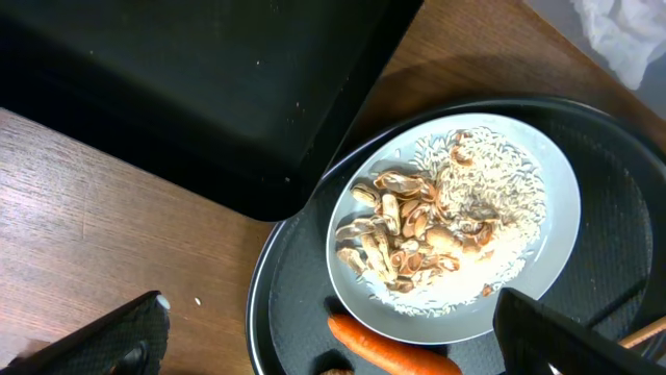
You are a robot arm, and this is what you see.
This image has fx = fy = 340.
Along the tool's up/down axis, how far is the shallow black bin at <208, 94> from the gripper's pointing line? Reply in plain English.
In the wrist view, the vertical jog that puts the tool tip in line with the shallow black bin at <208, 94> is 1.2 in up.
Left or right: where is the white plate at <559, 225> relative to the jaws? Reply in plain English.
The white plate at <559, 225> lies to the gripper's right.
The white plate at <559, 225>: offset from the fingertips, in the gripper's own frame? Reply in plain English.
The hand-frame displacement from the fingertips to the white plate at <559, 225> is 6.8 in to the right, 2.6 in down and 5.8 in forward.
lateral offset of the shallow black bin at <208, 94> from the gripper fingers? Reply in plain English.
Relative to the jaws, the side-to-side position of the shallow black bin at <208, 94> is 3.1 in to the left.
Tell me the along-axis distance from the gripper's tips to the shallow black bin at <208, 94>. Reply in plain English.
Along the tool axis, the shallow black bin at <208, 94> sits beyond the tool tip by 5.8 in.
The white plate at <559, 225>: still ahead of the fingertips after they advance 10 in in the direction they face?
nope
